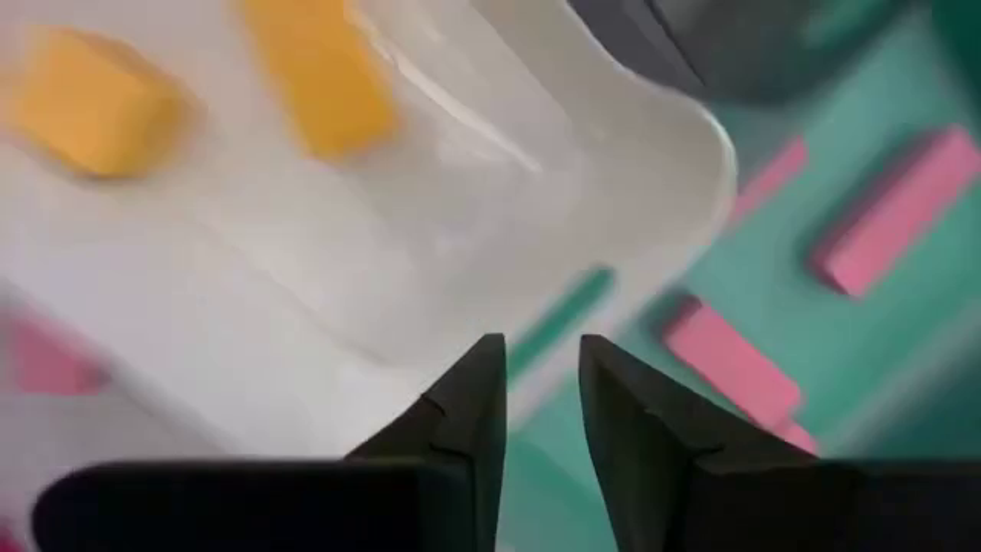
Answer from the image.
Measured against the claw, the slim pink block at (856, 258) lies right.
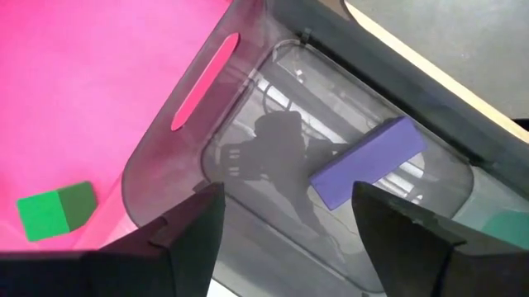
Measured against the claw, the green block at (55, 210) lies left.
